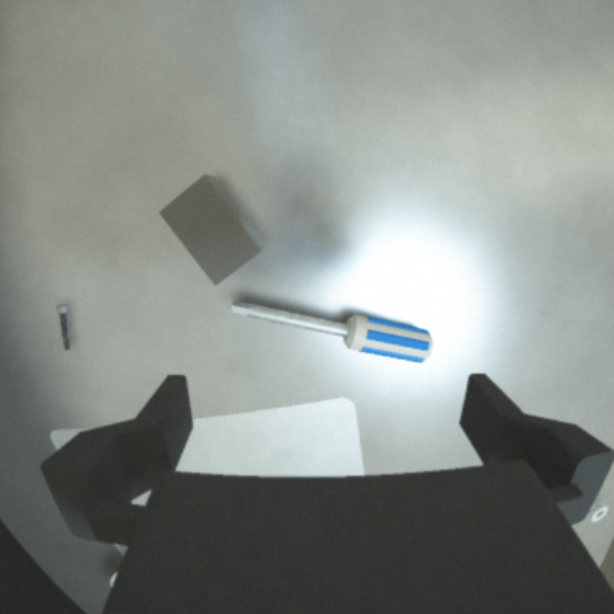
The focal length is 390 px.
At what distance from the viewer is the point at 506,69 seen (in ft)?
0.66

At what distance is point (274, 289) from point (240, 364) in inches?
2.24

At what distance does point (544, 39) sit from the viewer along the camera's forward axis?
0.19 metres

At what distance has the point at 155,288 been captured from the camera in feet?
0.79

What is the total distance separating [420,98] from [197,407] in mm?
252

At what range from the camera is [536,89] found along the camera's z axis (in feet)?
0.67

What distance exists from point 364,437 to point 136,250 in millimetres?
206

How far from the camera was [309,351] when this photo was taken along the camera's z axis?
0.26 meters

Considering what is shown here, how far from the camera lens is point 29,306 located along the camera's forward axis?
24.1cm

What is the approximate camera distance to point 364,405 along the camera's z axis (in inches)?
10.60

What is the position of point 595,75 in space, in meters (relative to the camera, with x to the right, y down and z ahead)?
(0.209, -0.170, 0.198)

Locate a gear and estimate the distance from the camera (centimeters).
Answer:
(598, 510), 31.5 centimeters

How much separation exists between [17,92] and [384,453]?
381 millimetres

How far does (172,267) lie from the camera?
236 millimetres

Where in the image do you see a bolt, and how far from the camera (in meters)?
[63,327], 0.241 meters

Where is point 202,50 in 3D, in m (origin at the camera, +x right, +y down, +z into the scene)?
(-0.064, -0.154, 0.196)

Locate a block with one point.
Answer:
(212, 229)

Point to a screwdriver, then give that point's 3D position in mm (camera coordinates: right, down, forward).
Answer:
[354,331], at (28, 15, 229)
